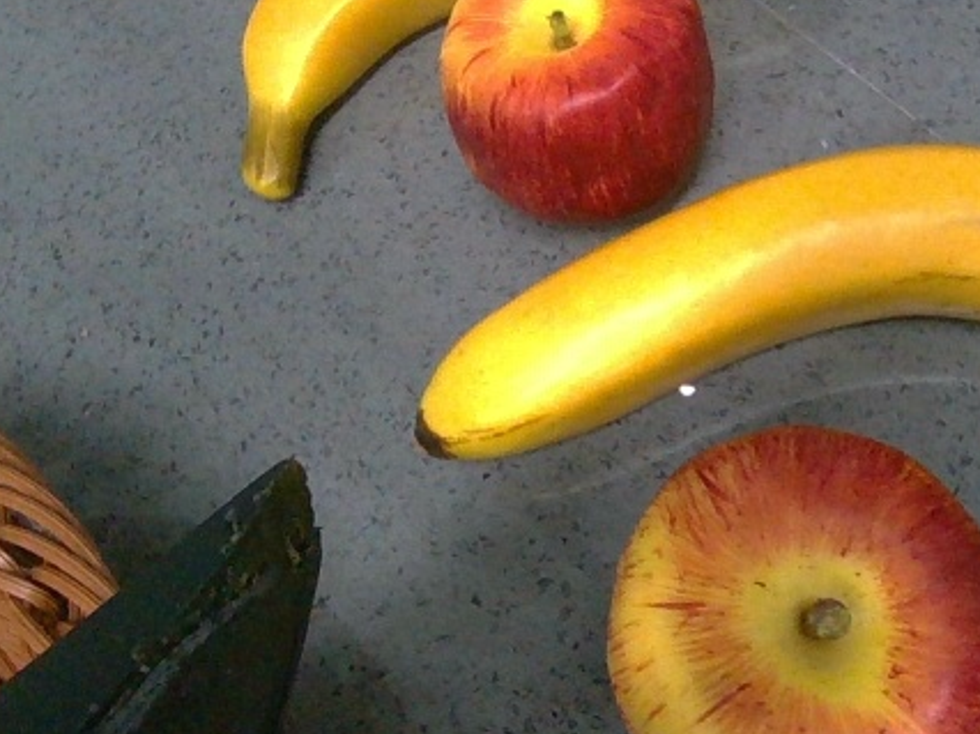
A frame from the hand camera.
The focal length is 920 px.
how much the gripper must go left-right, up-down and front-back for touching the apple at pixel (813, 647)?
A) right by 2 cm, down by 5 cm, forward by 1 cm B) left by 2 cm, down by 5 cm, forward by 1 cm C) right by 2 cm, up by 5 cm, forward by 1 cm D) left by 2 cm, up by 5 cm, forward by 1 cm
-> A
